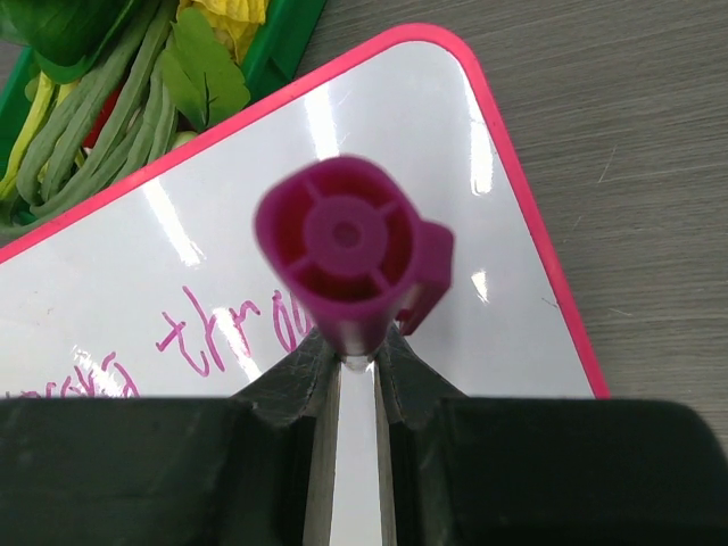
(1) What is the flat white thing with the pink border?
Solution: A whiteboard
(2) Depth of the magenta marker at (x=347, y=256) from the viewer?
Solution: around 6.6 cm
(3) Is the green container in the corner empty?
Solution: No
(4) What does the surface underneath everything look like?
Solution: Grey with a wood-grain pattern
